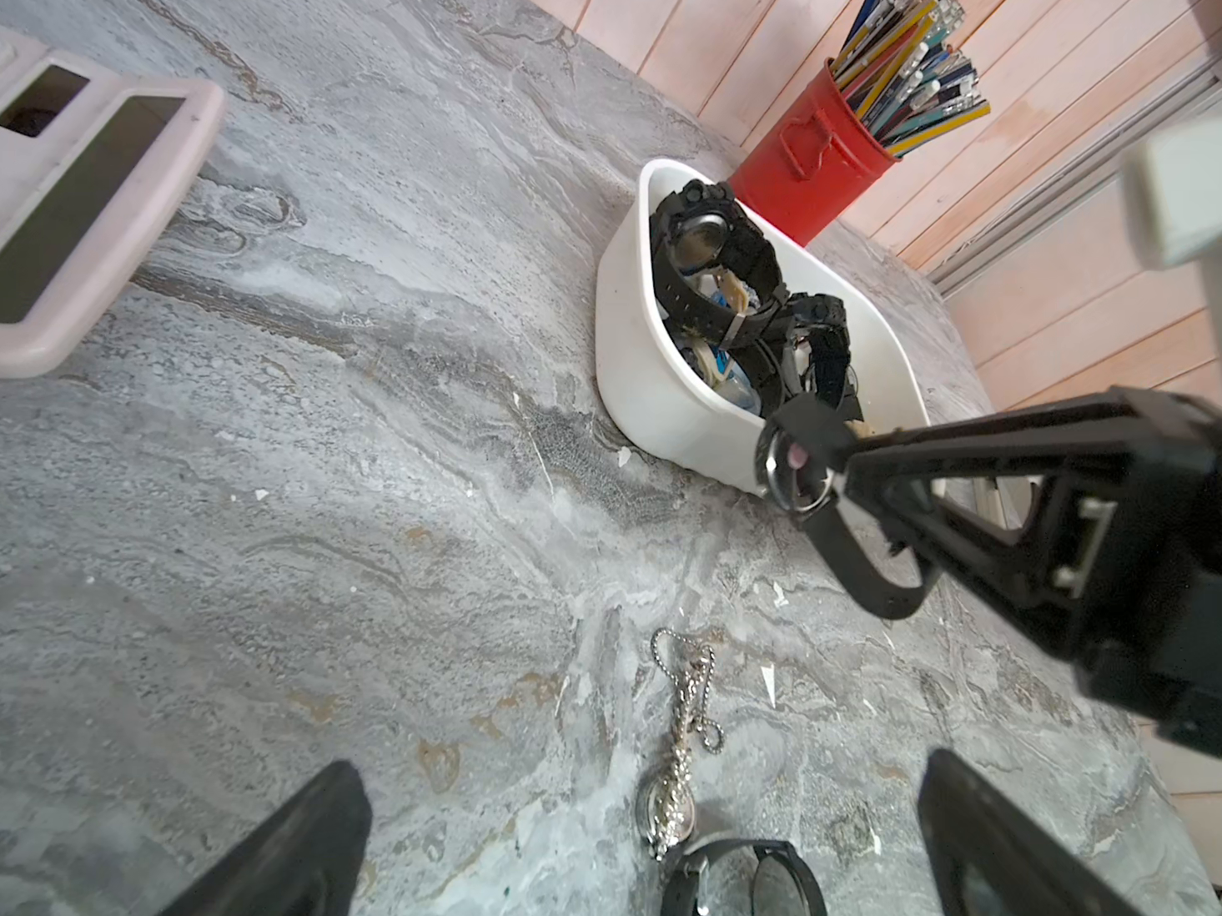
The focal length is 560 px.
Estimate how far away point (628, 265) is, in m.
0.269
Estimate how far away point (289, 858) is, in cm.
7.3
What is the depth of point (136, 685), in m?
0.149
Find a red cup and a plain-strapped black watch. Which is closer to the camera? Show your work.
Red cup: pixel (815, 160), depth: about 42.9 cm
Plain-strapped black watch: pixel (787, 897), depth: about 21.4 cm
Comparison: 21.4 < 42.9
Closer to the camera: plain-strapped black watch
